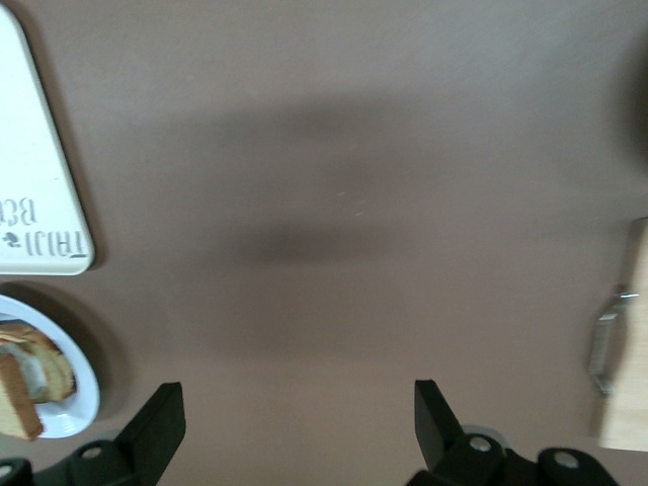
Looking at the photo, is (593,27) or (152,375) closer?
(593,27)

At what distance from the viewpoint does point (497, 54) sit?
0.285m

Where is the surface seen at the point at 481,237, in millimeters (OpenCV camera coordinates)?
(135, -6, 340)

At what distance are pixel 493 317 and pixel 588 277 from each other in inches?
3.40

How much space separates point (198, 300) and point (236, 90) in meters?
0.220

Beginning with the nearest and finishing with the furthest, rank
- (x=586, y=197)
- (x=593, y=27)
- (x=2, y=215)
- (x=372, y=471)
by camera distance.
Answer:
(x=593, y=27)
(x=586, y=197)
(x=2, y=215)
(x=372, y=471)

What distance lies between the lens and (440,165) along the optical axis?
0.323 meters

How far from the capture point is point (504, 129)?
0.304 metres

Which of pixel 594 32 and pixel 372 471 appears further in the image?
pixel 372 471

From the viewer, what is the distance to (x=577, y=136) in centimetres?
29.7

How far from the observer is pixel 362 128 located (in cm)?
32.2

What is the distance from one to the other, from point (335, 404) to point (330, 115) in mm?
312

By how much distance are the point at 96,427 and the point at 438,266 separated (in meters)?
0.518

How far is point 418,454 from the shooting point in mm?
451

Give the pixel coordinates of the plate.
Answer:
(83,399)

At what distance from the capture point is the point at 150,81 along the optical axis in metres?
0.339

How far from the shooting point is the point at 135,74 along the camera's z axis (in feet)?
1.111

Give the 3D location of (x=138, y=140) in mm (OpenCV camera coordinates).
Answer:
(-175, -97, 362)
